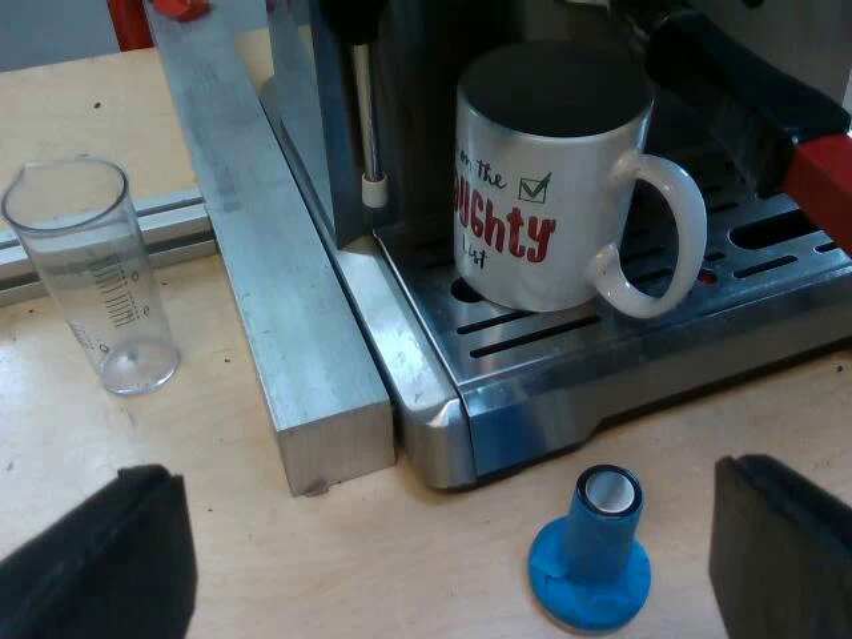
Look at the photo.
As the camera sees it, how much left or right, up or down, and forward or back does the blue tamper at [593, 553] need to travel to get to the steam wand at [370, 120]? Give it in mm.
left by 90 millimetres / up by 181 millimetres / forward by 55 millimetres

Going by the photo, to move the blue tamper to where the metal block at [280, 306] is, would you go right or left?
left

Using the white mug as the anchor, say whether the metal block at [280, 306] is right or left of it in the image.
left

Compared with 210 millimetres, is the white mug wider?
nope

From the metal block at [280, 306], is the steam wand down or up in the frame?
up

If the robot picked up the metal block at [280, 306] and carried it over to the white mug, would it move up or down in the image?
up

